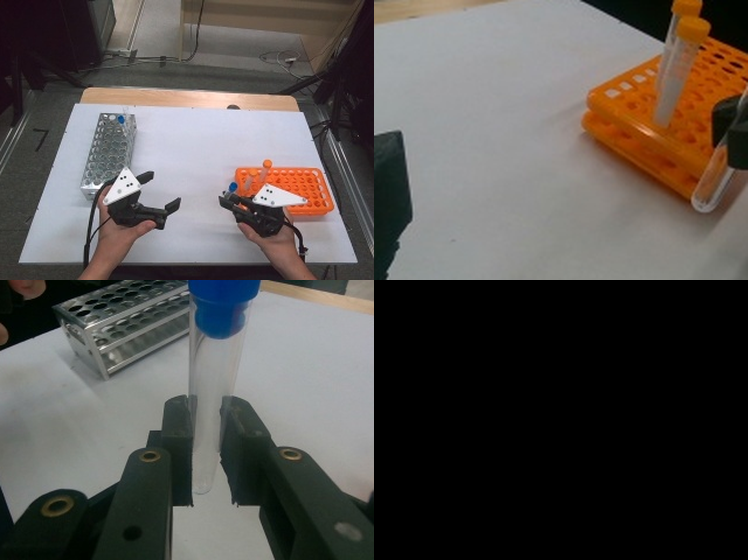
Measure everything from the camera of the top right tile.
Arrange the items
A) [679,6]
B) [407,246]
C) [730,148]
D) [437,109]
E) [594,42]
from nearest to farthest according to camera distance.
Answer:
[730,148], [407,246], [679,6], [437,109], [594,42]

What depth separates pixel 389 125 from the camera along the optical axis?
31.9 centimetres

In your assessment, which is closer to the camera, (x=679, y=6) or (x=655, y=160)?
(x=679, y=6)

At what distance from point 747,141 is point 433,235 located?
0.612ft

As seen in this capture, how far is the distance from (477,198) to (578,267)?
0.09 m

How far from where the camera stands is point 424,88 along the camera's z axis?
1.204ft

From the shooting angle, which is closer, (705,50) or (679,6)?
(679,6)

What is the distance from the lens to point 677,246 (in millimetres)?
282

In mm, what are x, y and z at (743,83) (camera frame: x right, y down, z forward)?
(182, -57, 396)

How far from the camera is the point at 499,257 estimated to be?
246 millimetres

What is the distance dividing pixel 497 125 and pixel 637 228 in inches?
5.75

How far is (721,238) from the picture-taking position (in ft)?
0.97

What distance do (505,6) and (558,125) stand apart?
26.9 centimetres

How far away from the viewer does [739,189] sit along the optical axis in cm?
34.3

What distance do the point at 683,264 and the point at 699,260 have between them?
0.01 metres

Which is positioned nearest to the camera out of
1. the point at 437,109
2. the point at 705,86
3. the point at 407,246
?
the point at 407,246

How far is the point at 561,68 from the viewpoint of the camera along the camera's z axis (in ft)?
1.47

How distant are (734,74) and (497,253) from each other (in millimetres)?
304

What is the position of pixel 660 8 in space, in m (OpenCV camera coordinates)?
(0.291, -0.385, 1.157)

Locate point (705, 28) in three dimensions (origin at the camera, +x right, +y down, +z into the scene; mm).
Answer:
(93, -73, 258)

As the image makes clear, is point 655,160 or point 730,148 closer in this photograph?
point 730,148

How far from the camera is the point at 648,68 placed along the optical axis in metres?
0.38

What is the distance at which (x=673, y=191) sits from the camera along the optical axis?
32.6cm
